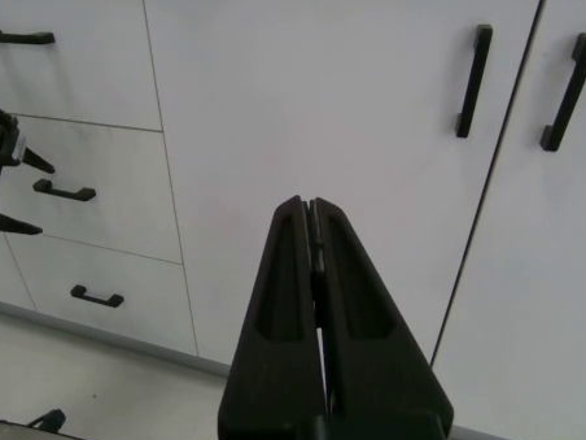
distance from camera to the surface at [56, 171] (mm):
645
estimated depth of the surface at [399, 223] (mm):
530
camera-to-surface at [143, 299] distance (mm):
748
the surface at [416, 68] vs the surface at [266, 200] closest:
surface at [416, 68]
the surface at [7, 357] observed depth (mm):
901
the surface at [148, 365] z distance from camera (mm):
882
